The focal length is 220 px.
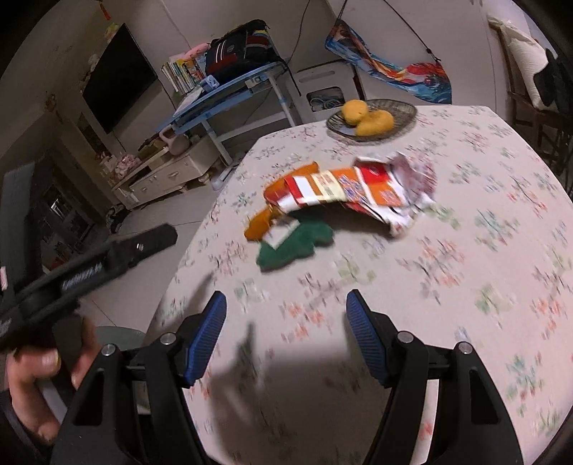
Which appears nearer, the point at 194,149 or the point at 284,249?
the point at 284,249

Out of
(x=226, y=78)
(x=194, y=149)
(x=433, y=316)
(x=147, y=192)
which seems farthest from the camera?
(x=147, y=192)

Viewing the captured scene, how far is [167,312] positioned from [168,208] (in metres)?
1.703

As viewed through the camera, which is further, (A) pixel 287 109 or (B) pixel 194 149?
(B) pixel 194 149

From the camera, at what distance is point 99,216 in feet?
9.985

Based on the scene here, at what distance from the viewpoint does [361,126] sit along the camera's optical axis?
0.268m

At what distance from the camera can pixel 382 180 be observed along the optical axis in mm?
180

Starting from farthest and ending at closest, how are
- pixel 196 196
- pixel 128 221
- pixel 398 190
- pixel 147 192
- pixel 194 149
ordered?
pixel 128 221 → pixel 147 192 → pixel 196 196 → pixel 194 149 → pixel 398 190

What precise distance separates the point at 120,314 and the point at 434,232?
5.257 feet

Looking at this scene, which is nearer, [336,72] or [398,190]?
[398,190]

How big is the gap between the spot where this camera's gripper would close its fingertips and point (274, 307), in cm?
4.5

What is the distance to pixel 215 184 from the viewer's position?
1402mm

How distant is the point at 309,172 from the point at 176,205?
1625 mm

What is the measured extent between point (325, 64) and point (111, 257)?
1172 mm

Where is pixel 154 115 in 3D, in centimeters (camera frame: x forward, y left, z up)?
(150.4, 120.0, 113.8)

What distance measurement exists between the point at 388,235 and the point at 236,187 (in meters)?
0.235

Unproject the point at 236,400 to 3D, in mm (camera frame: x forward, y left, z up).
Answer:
(124, 36, -115)

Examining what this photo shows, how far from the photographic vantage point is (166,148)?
136.2cm

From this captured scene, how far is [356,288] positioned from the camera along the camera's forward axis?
0.153 meters

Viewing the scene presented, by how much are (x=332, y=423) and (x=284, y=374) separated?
48 millimetres

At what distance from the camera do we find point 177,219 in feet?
4.626

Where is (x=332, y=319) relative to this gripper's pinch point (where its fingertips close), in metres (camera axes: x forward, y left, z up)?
(0.015, -0.031, -0.018)

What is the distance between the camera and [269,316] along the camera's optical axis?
0.166 m

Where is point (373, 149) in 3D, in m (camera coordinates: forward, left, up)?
(0.257, -0.115, 0.120)

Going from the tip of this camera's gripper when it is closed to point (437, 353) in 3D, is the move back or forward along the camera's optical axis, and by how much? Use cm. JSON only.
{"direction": "back", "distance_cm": 6.4}

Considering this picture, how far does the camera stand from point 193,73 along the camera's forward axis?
3.432 ft

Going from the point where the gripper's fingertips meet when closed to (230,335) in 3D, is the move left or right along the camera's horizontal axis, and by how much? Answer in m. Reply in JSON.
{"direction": "left", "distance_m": 0.048}
